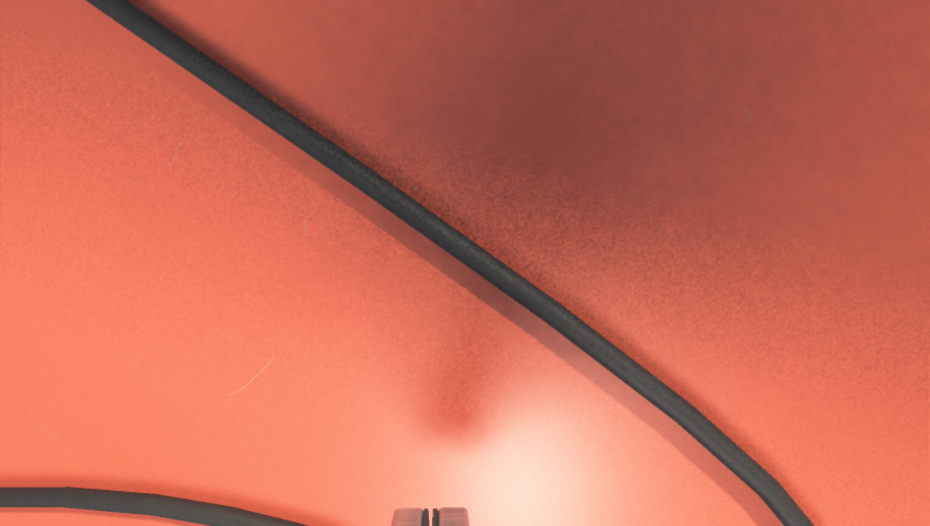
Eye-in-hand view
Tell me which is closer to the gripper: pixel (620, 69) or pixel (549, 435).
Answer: Pixel (549, 435) is the nearer one.
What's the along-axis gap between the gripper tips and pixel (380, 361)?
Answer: 2.8 cm more.
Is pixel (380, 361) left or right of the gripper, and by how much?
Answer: About 1.5 cm to the left.
